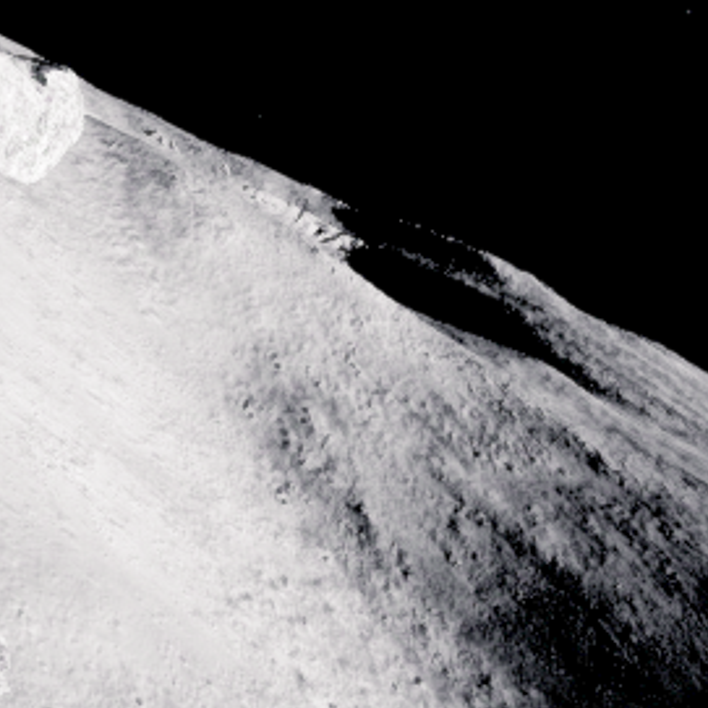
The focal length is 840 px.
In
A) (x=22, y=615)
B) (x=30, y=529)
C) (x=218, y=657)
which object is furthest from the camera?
(x=218, y=657)

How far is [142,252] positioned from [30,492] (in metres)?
42.4

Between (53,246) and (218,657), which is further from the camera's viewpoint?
(53,246)

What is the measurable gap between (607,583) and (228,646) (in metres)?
40.3

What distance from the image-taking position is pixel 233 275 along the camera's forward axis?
68926 mm

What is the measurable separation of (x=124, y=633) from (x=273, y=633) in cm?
1152

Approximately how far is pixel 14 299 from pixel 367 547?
25749 millimetres

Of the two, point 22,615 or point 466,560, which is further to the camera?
point 466,560

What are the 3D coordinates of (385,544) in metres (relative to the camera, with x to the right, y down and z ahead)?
(1.56, 10.62, 51.00)

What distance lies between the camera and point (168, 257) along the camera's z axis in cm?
6274

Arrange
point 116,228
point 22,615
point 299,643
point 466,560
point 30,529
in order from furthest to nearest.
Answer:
point 116,228 → point 466,560 → point 299,643 → point 30,529 → point 22,615

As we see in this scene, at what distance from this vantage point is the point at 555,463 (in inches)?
3096

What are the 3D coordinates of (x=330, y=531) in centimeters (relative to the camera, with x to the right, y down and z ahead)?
(-154, 946, 4840)

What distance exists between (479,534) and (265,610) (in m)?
29.1

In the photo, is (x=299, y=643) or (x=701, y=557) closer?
(x=299, y=643)

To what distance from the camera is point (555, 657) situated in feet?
159

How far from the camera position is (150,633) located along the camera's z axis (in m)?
20.4

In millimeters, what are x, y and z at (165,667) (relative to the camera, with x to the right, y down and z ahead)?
(-4277, 6796, 19568)

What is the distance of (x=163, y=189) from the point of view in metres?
72.2

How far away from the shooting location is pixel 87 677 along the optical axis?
15.7 m

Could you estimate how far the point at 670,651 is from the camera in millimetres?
53631

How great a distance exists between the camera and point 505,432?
262 ft

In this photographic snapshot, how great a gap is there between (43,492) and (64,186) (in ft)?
138
